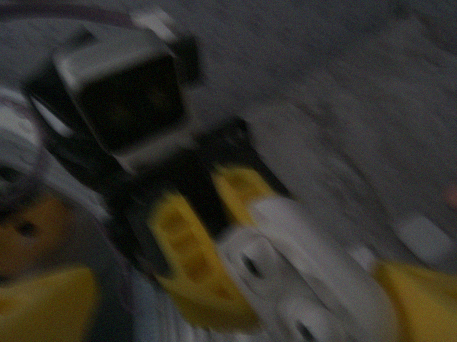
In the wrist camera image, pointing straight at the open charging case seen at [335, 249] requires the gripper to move up.
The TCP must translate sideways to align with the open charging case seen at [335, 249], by 3.0 cm to the right.
